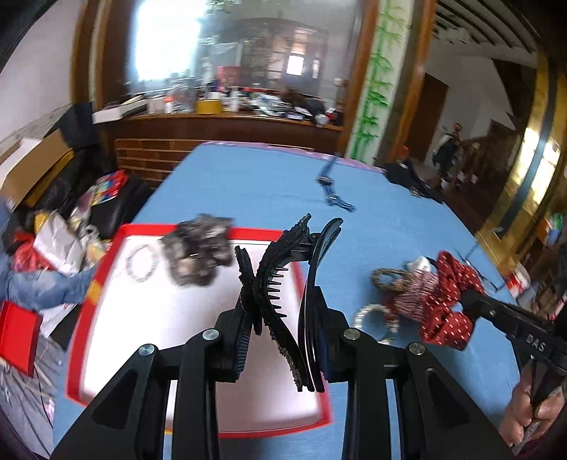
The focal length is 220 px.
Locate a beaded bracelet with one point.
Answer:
(140,264)

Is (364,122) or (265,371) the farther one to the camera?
(364,122)

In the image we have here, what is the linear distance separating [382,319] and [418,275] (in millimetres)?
99

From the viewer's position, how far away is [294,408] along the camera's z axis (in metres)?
0.166

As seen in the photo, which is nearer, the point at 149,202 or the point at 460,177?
the point at 149,202

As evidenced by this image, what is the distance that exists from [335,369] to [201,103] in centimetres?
88.9

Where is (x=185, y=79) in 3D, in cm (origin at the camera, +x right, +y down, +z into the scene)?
(-38.8, -63.5, 64.4)

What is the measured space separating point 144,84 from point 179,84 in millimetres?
413

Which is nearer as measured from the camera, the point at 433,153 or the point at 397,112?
the point at 397,112

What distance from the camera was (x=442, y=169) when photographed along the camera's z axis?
234.7 centimetres

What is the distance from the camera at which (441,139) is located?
2.108 m

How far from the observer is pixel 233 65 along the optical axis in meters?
0.740

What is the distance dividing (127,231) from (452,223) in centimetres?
82.1

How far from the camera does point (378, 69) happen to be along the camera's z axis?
694 mm

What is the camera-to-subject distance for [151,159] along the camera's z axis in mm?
843

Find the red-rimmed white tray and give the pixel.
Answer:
[96, 294]

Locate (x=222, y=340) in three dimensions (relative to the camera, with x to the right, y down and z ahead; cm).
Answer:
(-2.3, 4.0, 7.5)

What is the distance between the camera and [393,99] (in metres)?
0.778

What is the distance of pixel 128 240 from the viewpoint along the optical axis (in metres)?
0.281
